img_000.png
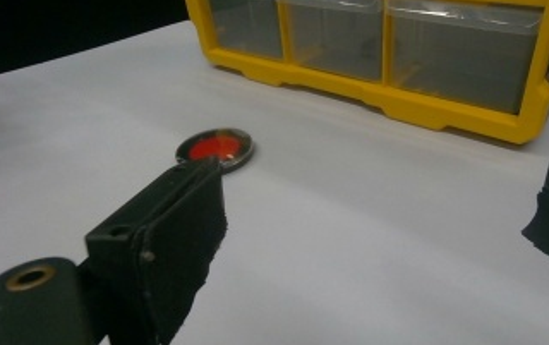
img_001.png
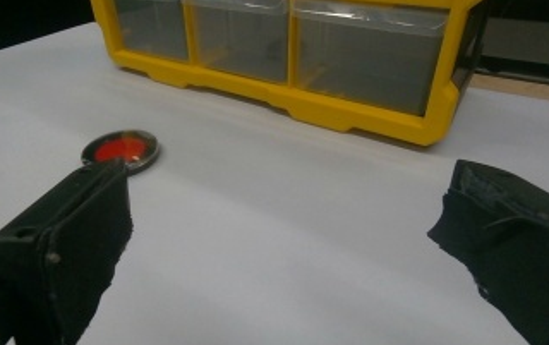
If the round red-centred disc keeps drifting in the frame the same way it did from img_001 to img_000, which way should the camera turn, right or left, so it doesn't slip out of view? right
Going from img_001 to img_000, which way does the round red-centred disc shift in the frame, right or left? right
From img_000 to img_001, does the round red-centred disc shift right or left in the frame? left
